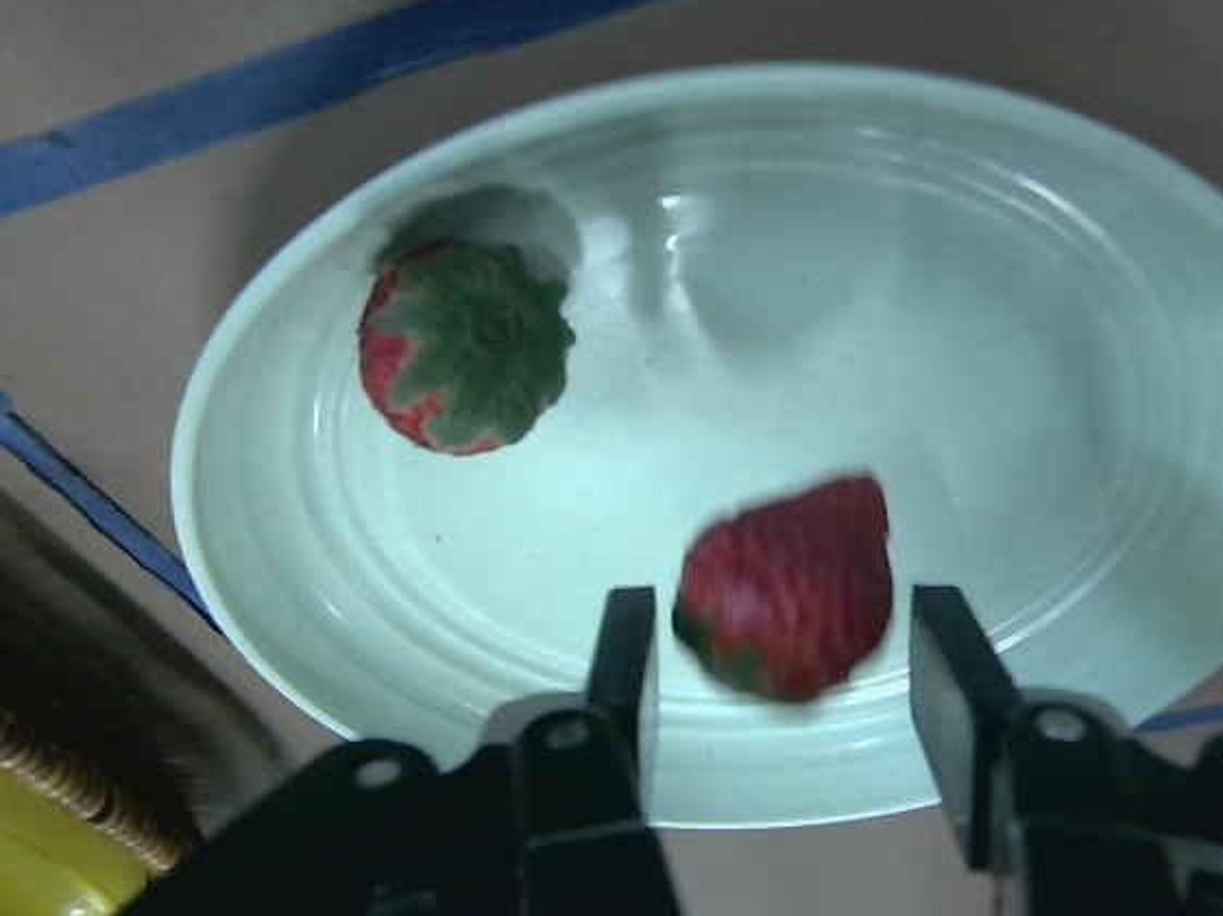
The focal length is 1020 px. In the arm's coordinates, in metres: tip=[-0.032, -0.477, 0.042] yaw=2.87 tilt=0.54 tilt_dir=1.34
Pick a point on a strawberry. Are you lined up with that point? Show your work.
Strawberry: pixel (781, 605)
Where the gripper would land: (787, 637)
Gap right in the picture: about -0.002 m
Gap up in the picture: about 0.015 m
Picture right, in the arm's axes = (cos(yaw), sin(yaw)) = (cos(2.87), sin(2.87)) = (-0.963, 0.268)
Picture up, in the arm's axes = (-sin(yaw), cos(yaw)) = (-0.268, -0.963)
Move = gap right * picture right + gap up * picture up = -0.002 * (-0.963, 0.268) + 0.015 * (-0.268, -0.963) = (-0.002, -0.015) m
Goal = tip + move = (-0.032, -0.477) + (-0.002, -0.015) = (-0.034, -0.492) m
Distance to move = sqrt((-0.002)^2 + (-0.015)^2) = 0.015 m
Lined up (within 0.02 m)? 0.015 < 0.02, so yes
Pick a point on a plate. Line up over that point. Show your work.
Plate: pixel (938, 284)
Where the gripper would land: (787, 637)
Gap right in the picture: about 0.026 m
Gap up in the picture: about 0.038 m
Picture right, in the arm's axes = (cos(yaw), sin(yaw)) = (cos(2.87), sin(2.87)) = (-0.963, 0.268)
Picture up, in the arm's axes = (-sin(yaw), cos(yaw)) = (-0.268, -0.963)
Move = gap right * picture right + gap up * picture up = 0.026 * (-0.963, 0.268) + 0.038 * (-0.268, -0.963) = (-0.035, -0.030) m
Goal = tip + move = (-0.032, -0.477) + (-0.035, -0.030) = (-0.067, -0.507) m
Distance to move = sqrt((-0.035)^2 + (-0.030)^2) = 0.046 m
Lined up already (within 0.02 m)? 0.046 >= 0.02, so no
